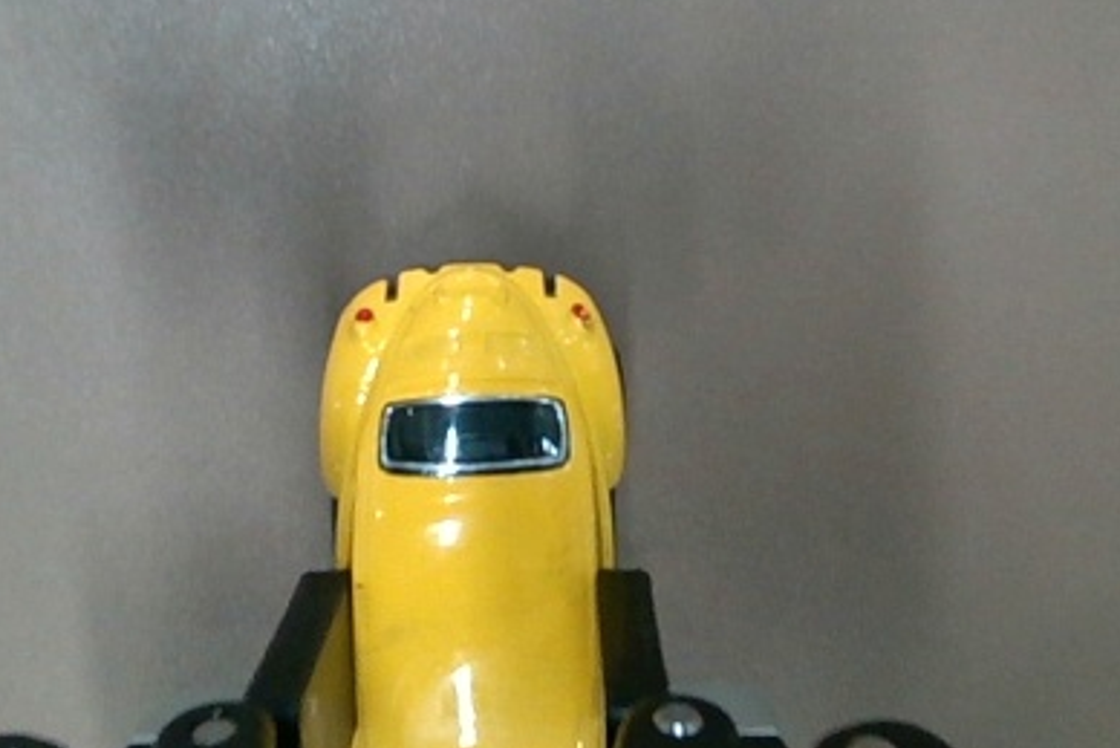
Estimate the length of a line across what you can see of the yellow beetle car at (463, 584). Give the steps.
Real size ≈ 3.4 cm
Edges: (353, 584), (596, 584)
Size in pixels = 596 - 353 = 243 px
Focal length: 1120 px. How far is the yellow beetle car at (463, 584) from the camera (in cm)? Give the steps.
Depth = focal length * real size / size in pixels = 1120 * 3.4 / 243 = 15.7 cm
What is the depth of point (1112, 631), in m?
0.206
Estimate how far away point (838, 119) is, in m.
0.191
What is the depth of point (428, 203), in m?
0.186
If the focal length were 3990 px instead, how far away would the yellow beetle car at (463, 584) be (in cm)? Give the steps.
Depth = focal length * real size / size in pixels = 3990 * 3.4 / 243 = 55.8 cm
